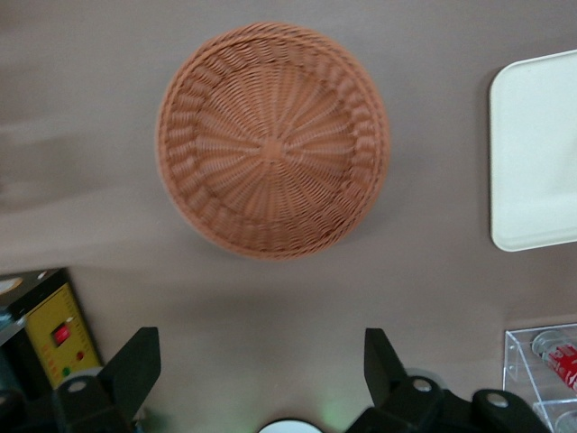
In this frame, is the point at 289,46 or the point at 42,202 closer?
the point at 289,46

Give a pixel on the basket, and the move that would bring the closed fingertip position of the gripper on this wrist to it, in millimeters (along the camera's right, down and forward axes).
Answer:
(273,140), offset (-11, -162, 309)

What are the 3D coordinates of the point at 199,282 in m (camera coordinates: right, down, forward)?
(-0.147, 0.099, 0.565)

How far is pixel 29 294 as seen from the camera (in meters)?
0.482

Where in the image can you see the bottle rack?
(549, 365)

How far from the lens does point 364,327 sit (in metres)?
0.584

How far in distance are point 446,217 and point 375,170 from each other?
15.8 cm

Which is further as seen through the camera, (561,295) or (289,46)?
(561,295)

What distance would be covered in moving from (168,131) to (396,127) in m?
0.301

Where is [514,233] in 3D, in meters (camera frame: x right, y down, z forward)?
(0.336, 0.018, 0.522)

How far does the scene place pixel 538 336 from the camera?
572mm

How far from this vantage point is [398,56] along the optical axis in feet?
1.470

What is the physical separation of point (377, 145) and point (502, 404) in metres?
0.370

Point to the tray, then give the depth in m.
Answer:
(536, 153), 0.483 m

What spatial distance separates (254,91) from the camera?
0.454 meters

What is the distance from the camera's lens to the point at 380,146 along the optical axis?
429 millimetres

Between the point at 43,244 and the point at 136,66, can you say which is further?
the point at 43,244

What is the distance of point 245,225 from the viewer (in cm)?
50.8

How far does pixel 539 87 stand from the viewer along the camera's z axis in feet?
1.493

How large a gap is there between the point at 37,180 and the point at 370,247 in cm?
50.9
